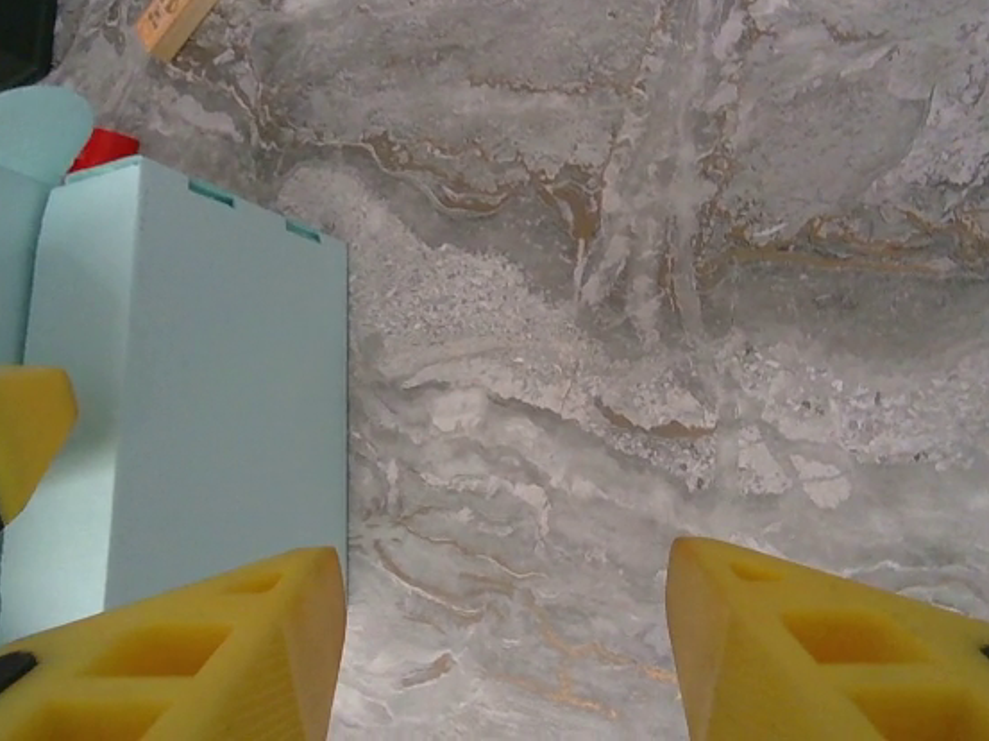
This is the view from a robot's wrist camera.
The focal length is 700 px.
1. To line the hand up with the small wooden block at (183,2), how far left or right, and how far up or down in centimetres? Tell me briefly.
Approximately 17.4 centimeters to the left and 6.3 centimeters up.
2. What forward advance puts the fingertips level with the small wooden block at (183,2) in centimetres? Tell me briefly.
35.3 centimeters in the pointing direction.
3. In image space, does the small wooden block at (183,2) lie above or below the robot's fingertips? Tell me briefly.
In the photo, the small wooden block at (183,2) is above the robot's fingertips.
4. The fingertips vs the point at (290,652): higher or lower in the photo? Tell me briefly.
The fingertips are higher in the photo.
